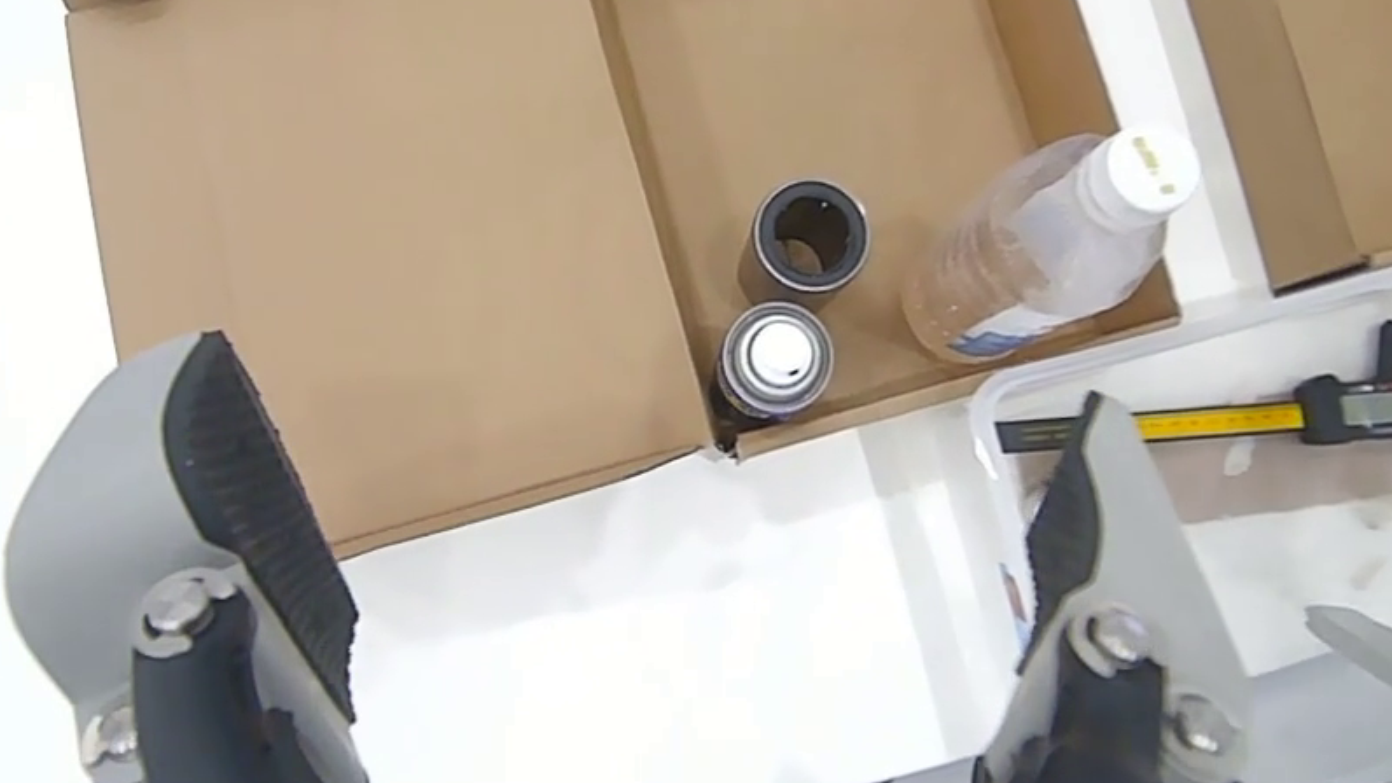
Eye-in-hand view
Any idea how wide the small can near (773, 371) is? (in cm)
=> about 4.7 centimeters
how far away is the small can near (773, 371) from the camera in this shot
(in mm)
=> about 320 millimeters
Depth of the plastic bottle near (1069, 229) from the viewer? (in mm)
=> about 278 millimeters
